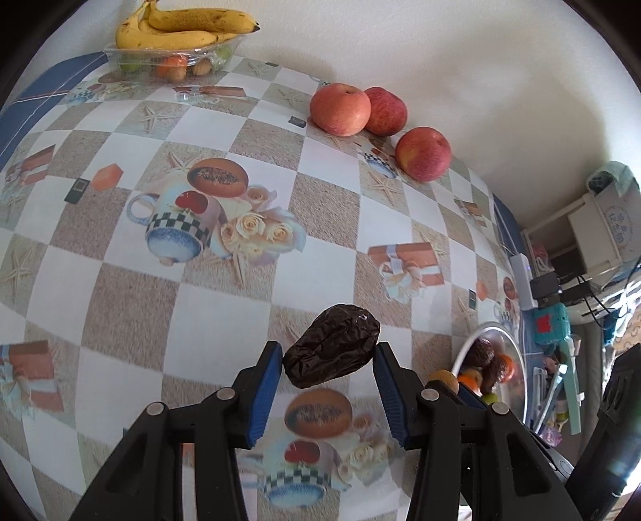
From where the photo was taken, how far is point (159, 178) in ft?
0.50

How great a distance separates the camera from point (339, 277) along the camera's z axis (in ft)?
0.66

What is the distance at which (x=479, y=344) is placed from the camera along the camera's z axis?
230mm

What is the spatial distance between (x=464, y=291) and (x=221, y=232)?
10.91 inches

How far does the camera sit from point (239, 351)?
0.15m

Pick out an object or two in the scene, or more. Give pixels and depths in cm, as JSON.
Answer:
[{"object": "dark wrinkled date", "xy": [331, 351], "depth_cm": 11.7}, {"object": "desk", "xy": [120, 305], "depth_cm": 12.1}]

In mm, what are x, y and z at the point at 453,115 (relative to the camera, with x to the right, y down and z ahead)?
(240, -311, 335)

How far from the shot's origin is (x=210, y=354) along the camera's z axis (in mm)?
141

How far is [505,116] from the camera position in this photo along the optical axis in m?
0.30

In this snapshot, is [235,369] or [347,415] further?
[347,415]

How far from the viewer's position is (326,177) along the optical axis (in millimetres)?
222

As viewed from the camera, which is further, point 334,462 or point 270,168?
point 270,168

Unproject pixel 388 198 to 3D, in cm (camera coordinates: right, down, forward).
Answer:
(7.1, -9.2, 25.4)

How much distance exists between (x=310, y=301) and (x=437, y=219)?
0.21 metres

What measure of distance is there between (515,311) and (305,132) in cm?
42.4

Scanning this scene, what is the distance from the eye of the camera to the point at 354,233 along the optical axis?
21.9 cm

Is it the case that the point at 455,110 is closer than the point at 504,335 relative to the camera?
No

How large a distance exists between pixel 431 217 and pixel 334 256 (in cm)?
15.8
